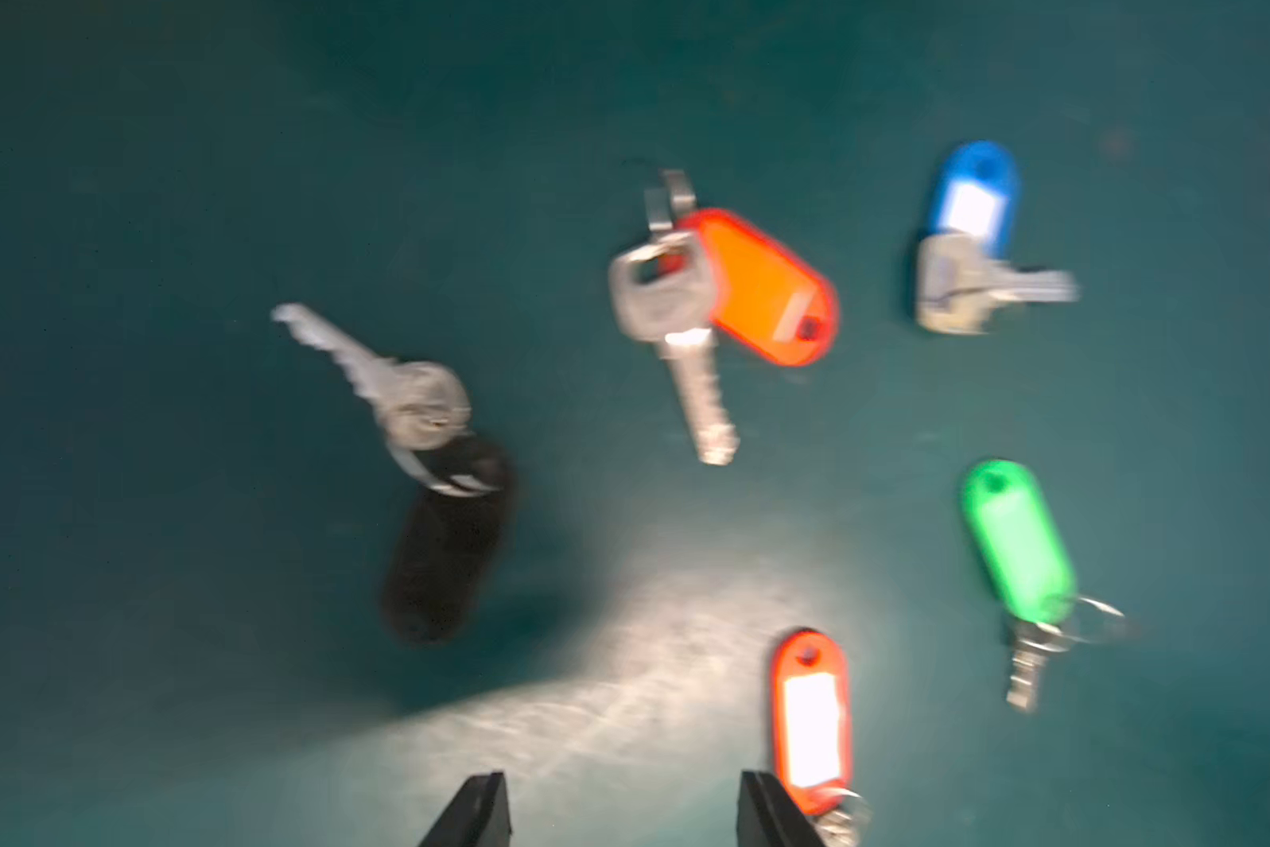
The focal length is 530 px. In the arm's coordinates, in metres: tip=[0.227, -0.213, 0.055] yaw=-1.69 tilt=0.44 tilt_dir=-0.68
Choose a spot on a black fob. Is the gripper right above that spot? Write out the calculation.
Black fob: pixel (447, 535)
Going straight down, the gripper lands at: (584, 655)
Error right in the image: about -0.032 m
Error up in the image: about 0.031 m
Image right, in the arm's axes = (cos(yaw), sin(yaw)) = (cos(-1.69), sin(-1.69)) = (-0.119, -0.993)
Image up, in the arm's axes = (-sin(yaw), cos(yaw)) = (0.993, -0.119)
Move = error right * image right + error up * image up = -0.032 * (-0.119, -0.993) + 0.031 * (0.993, -0.119) = (0.035, 0.028) m
Target = tip + move = (0.227, -0.213) + (0.035, 0.028) = (0.262, -0.185) m
Distance to move = sqrt(0.035^2 + 0.028^2) = 0.045 m
Lined up (within 0.02 m)? 0.045 >= 0.02, so no
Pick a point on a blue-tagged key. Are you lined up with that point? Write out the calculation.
Blue-tagged key: pixel (971, 204)
Going straight down, the gripper lands at: (584, 655)
Error right in the image: about 0.104 m
Error up in the image: about 0.109 m
Image right, in the arm's axes = (cos(yaw), sin(yaw)) = (cos(-1.69), sin(-1.69)) = (-0.119, -0.993)
Image up, in the arm's axes = (-sin(yaw), cos(yaw)) = (0.993, -0.119)
Move = error right * image right + error up * image up = 0.104 * (-0.119, -0.993) + 0.109 * (0.993, -0.119) = (0.096, -0.116) m
Target = tip + move = (0.227, -0.213) + (0.096, -0.116) = (0.323, -0.329) m
Distance to move = sqrt(0.096^2 + (-0.116)^2) = 0.151 m
Lined up (within 0.02 m)? 0.151 >= 0.02, so no
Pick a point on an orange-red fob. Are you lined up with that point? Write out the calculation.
Orange-red fob: pixel (763, 289)
Going straight down, the gripper lands at: (584, 655)
Error right in the image: about 0.045 m
Error up in the image: about 0.086 m
Image right, in the arm's axes = (cos(yaw), sin(yaw)) = (cos(-1.69), sin(-1.69)) = (-0.119, -0.993)
Image up, in the arm's axes = (-sin(yaw), cos(yaw)) = (0.993, -0.119)
Move = error right * image right + error up * image up = 0.045 * (-0.119, -0.993) + 0.086 * (0.993, -0.119) = (0.080, -0.055) m
Target = tip + move = (0.227, -0.213) + (0.080, -0.055) = (0.307, -0.268) m
Distance to move = sqrt(0.080^2 + (-0.055)^2) = 0.097 m
Lined up (within 0.02 m)? 0.097 >= 0.02, so no
